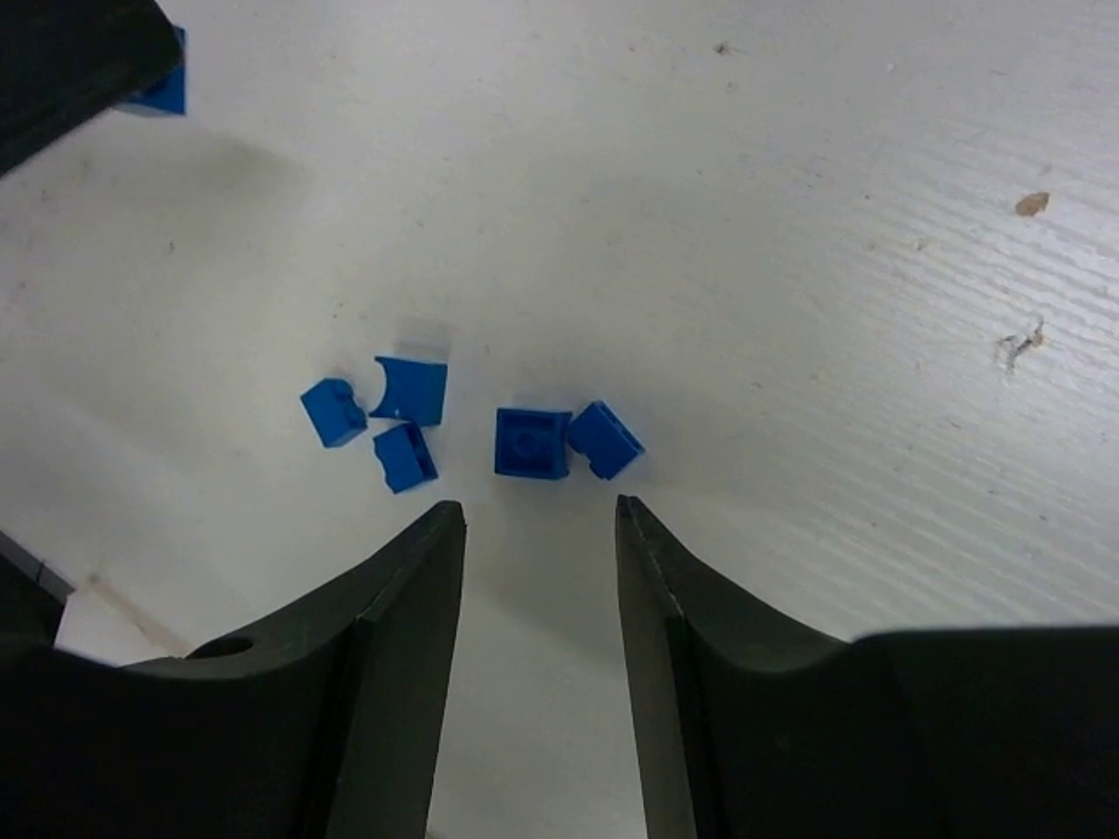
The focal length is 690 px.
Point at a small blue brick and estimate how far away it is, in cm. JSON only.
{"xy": [403, 453], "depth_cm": 17.4}
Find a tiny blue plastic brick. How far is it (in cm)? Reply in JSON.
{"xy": [600, 437], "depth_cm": 15.7}
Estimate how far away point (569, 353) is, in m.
0.164
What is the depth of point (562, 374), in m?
0.165
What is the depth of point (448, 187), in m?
0.172
